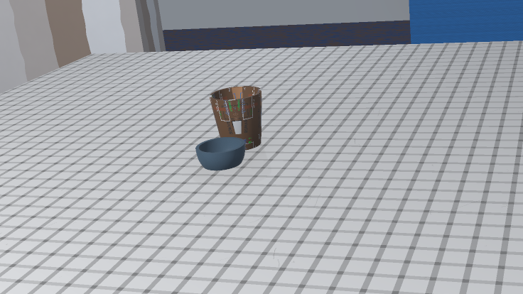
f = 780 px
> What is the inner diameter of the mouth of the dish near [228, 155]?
4.5 cm
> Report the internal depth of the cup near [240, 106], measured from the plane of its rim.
5.7 cm
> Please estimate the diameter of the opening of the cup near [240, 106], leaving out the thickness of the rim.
5.2 cm
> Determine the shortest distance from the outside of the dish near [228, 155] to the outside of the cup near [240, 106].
0.9 cm
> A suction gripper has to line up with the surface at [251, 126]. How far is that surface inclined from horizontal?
83 deg
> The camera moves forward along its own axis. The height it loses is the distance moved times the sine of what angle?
19 deg
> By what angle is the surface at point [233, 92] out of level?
84 deg
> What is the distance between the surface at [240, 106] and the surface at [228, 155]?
6.4 cm
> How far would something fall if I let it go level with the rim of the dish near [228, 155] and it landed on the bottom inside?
1.7 cm
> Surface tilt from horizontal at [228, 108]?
84 deg
